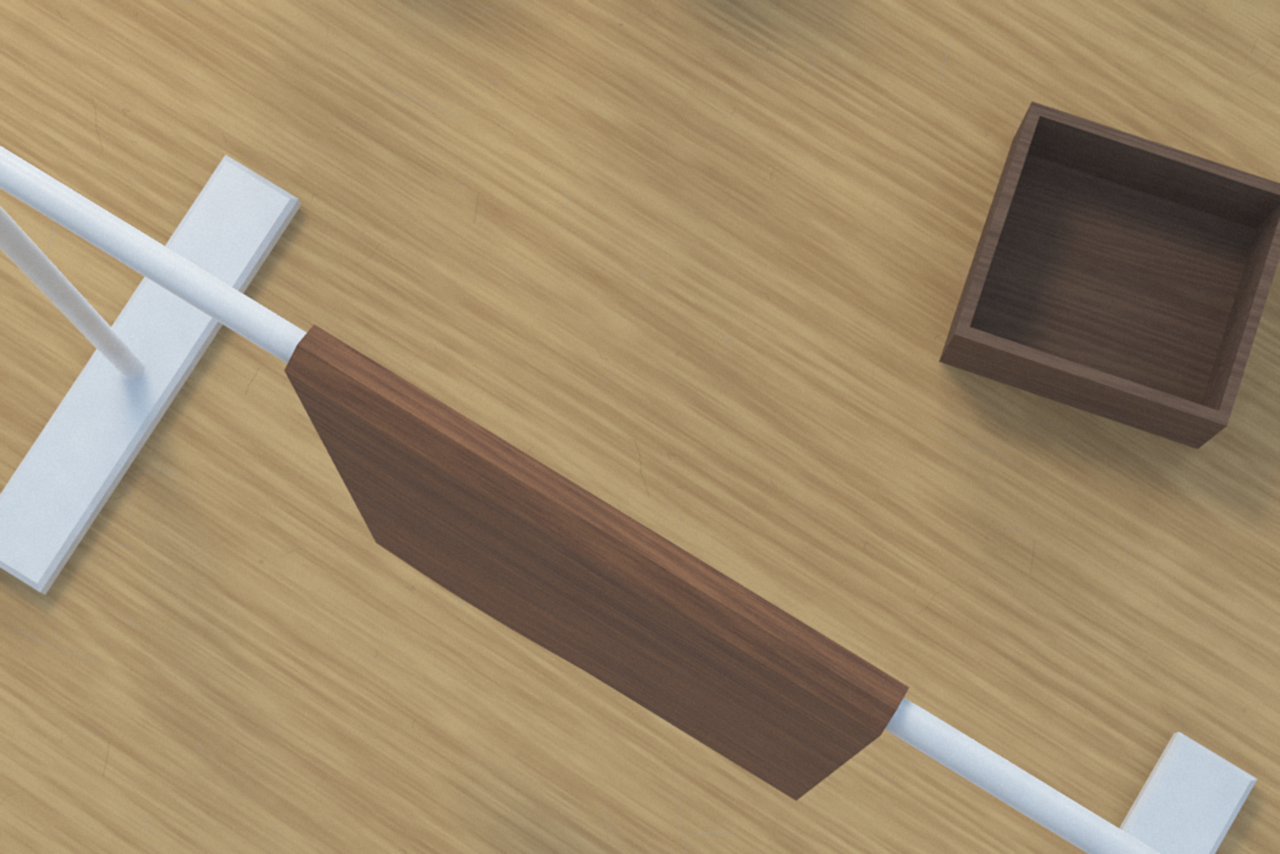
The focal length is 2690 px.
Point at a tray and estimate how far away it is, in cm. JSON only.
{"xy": [1119, 277], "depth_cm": 92.9}
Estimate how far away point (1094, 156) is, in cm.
91.6
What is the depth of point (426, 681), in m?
0.907
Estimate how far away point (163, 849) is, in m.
0.897
